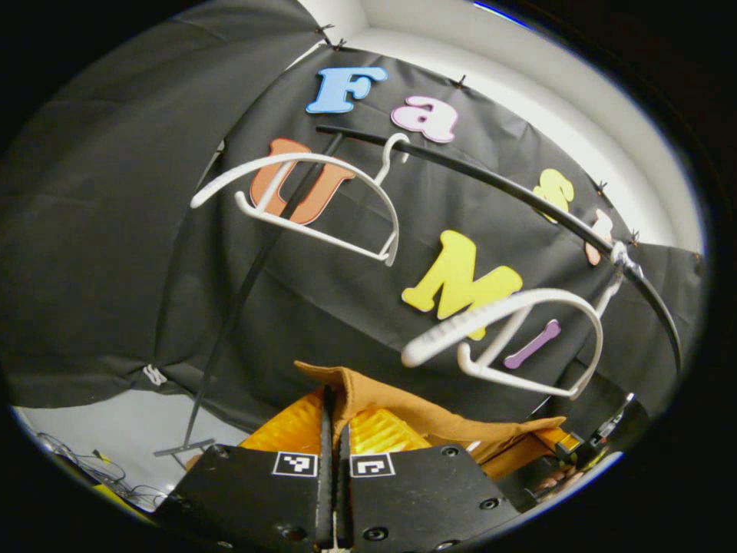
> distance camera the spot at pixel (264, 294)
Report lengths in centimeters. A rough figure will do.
70 cm
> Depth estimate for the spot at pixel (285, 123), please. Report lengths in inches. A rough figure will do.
27 in
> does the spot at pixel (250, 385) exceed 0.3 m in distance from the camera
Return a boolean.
true
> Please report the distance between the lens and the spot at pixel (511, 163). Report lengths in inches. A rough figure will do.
26 in
